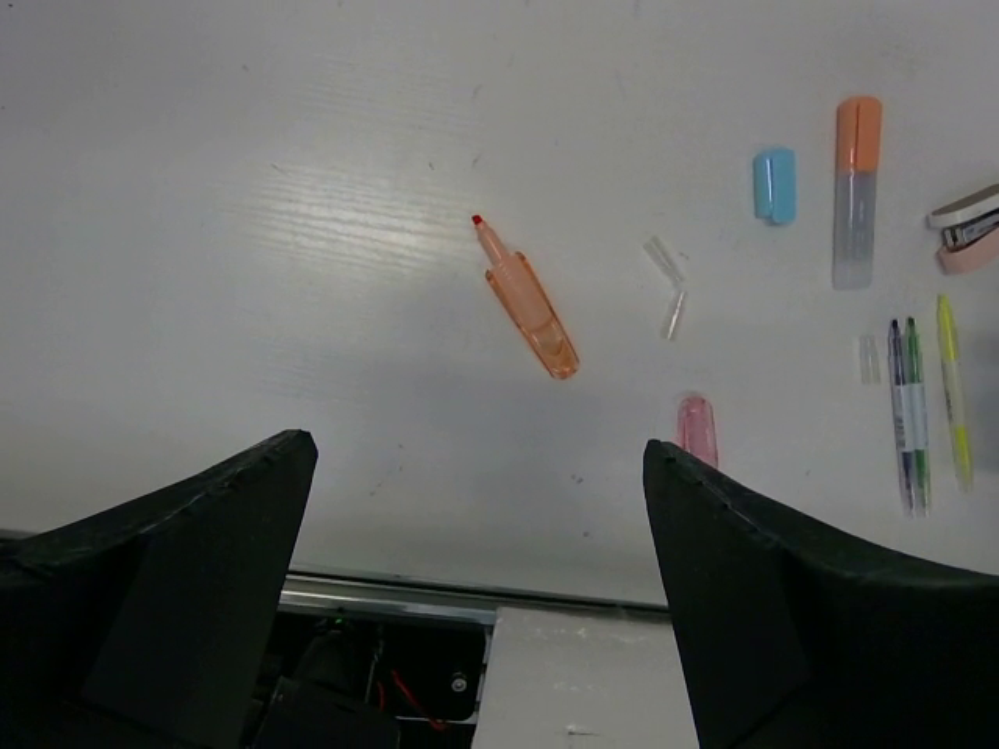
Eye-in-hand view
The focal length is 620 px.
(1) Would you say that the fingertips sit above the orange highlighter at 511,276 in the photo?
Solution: no
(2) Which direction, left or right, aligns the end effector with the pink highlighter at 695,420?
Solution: right
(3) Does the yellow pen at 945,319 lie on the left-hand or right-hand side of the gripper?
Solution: right
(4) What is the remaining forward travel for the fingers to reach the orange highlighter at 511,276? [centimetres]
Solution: 20.2 cm
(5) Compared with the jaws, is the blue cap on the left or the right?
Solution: right
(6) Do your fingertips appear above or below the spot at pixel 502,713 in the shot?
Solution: above
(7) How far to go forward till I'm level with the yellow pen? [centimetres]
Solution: 21.7 cm
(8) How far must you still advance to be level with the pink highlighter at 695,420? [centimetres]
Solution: 15.5 cm
